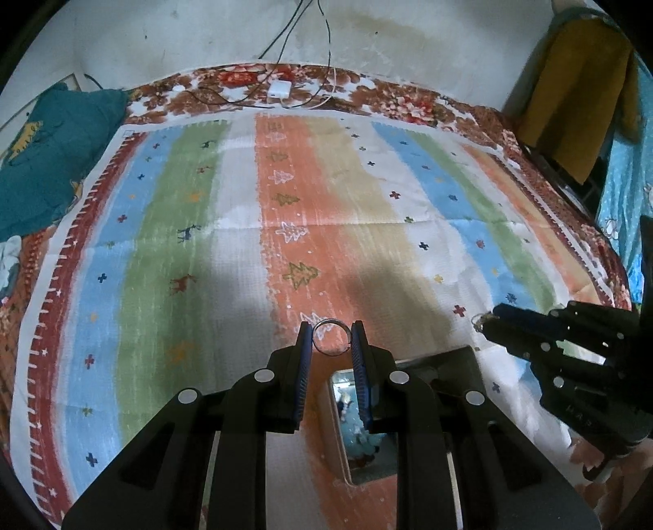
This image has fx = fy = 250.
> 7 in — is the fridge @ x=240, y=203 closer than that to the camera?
Not in the image
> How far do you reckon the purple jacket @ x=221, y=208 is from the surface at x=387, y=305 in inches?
Not in the image
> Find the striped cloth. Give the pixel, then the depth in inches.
x=286, y=204, 14.3 in
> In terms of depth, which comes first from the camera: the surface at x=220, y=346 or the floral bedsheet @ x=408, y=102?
The surface at x=220, y=346
